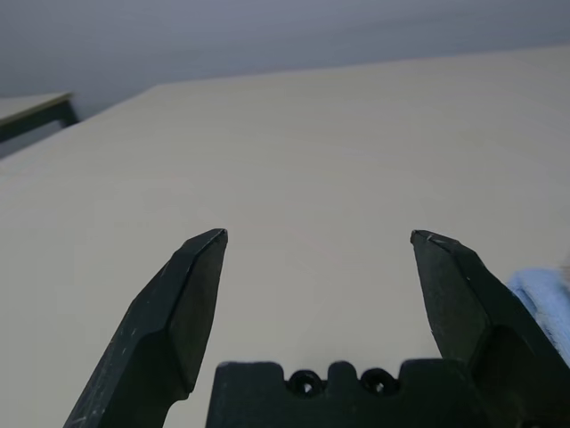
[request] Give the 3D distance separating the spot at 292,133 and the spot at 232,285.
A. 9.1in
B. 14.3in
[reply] B
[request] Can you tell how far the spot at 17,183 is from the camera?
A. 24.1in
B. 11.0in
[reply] A
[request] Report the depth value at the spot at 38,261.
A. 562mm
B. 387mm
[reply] B
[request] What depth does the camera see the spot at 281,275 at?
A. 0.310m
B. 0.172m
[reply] A
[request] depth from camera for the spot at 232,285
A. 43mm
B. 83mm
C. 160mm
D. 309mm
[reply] D
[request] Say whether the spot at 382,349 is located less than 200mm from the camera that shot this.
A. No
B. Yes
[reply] A
